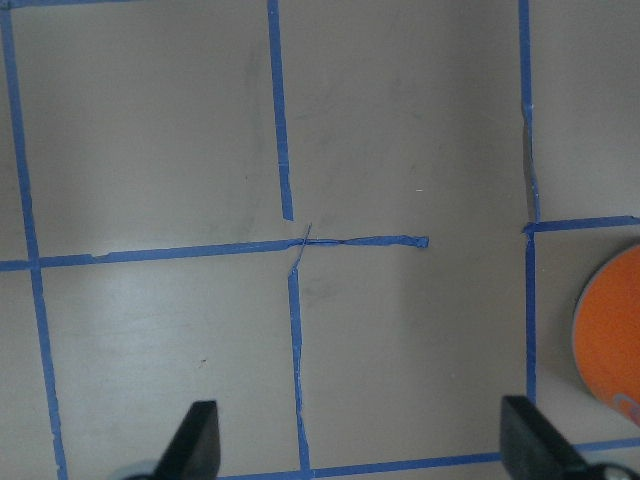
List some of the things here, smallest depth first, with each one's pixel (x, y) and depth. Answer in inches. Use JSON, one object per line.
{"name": "orange round plate", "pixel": [606, 332], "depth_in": 16.4}
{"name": "blue tape", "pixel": [10, 63], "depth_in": 16.6}
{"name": "blue tape", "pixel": [14, 265], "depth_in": 17.2}
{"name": "blue tape", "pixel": [289, 213], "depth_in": 17.5}
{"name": "blue tape", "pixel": [417, 242], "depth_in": 17.8}
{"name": "blue tape", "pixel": [530, 256], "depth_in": 18.0}
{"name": "blue tape", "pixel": [615, 221], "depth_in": 18.1}
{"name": "blue tape", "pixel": [626, 443], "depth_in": 19.0}

